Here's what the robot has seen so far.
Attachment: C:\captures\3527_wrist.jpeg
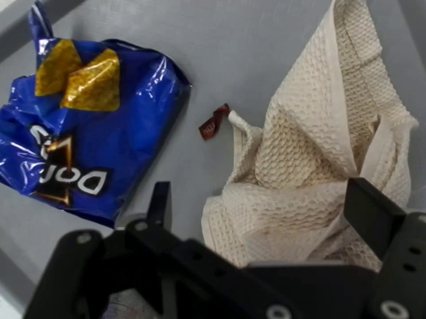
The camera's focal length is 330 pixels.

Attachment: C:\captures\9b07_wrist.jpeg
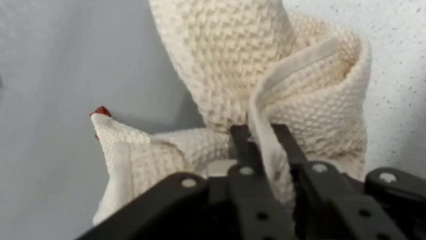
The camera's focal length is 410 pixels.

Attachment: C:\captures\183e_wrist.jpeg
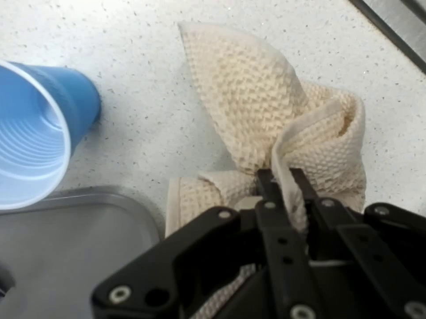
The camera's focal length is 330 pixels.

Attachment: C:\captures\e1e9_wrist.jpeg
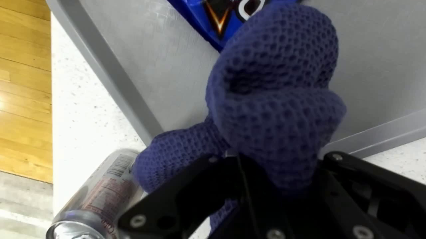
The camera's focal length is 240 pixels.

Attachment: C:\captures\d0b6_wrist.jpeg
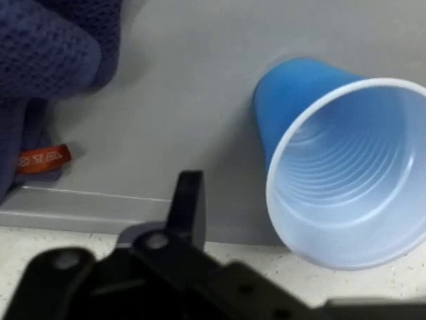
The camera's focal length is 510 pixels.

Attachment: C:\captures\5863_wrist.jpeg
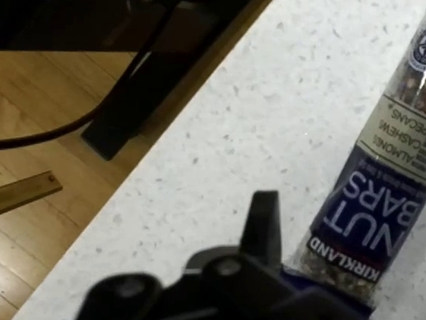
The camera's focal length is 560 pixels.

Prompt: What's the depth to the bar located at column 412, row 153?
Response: Approx. 7.9 in

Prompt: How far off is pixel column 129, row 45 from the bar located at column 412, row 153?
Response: Approx. 22.4 in

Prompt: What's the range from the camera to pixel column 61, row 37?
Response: Approx. 21.5 in

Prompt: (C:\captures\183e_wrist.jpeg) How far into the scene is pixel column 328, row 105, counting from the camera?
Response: Approx. 6.5 in

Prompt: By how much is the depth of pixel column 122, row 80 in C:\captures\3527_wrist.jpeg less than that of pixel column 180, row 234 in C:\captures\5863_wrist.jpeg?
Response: 1.9 in

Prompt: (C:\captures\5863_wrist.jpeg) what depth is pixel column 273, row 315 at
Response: Approx. 3.7 in

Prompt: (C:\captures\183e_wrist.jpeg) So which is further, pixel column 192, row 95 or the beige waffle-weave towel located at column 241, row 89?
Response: Pixel column 192, row 95

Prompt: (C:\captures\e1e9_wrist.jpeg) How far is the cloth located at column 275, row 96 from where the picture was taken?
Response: Approx. 4.1 in

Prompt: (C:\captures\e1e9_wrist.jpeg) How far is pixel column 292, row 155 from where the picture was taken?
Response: Approx. 3.8 in

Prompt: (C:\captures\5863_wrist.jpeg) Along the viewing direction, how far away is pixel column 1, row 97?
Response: Approx. 47.7 in

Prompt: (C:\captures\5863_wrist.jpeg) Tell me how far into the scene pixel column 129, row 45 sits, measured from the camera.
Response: Approx. 28.4 in

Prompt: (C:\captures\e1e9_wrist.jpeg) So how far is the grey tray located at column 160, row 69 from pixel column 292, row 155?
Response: Approx. 6.9 in

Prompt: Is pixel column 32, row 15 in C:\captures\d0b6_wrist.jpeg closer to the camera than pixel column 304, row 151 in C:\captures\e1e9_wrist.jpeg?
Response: No

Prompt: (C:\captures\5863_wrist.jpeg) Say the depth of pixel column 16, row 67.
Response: Approx. 47.1 in

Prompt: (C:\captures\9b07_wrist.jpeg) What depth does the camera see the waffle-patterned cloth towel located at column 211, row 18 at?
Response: Approx. 6.4 in

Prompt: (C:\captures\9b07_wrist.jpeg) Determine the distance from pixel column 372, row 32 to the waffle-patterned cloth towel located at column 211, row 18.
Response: Approx. 8.5 in

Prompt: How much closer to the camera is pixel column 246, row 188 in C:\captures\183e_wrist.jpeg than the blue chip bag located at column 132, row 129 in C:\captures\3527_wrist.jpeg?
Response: 2.4 in

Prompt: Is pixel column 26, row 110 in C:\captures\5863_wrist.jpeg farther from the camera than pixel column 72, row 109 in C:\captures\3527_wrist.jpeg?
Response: Yes

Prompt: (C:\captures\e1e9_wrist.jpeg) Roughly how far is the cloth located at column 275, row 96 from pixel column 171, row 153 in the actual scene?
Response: Approx. 3.0 in

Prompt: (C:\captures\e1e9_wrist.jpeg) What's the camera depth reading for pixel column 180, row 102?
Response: Approx. 9.9 in

